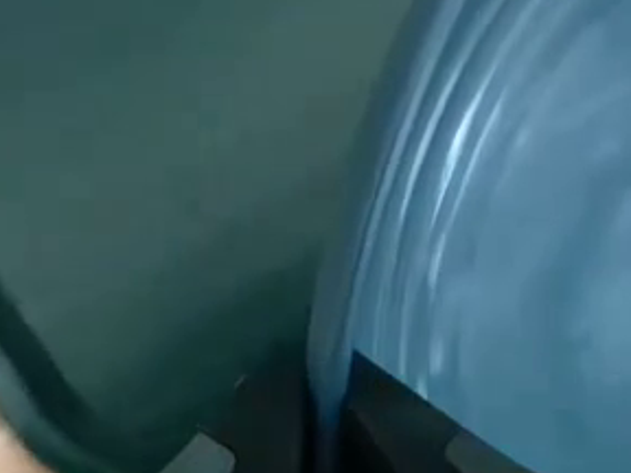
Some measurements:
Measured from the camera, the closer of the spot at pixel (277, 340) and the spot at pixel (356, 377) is the spot at pixel (356, 377).
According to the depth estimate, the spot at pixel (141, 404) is 0.223 m from the camera.
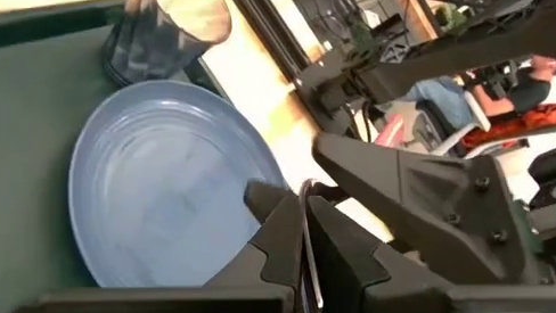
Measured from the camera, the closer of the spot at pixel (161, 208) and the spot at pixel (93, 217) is the spot at pixel (93, 217).
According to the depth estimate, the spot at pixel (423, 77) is 0.503 m from the camera.
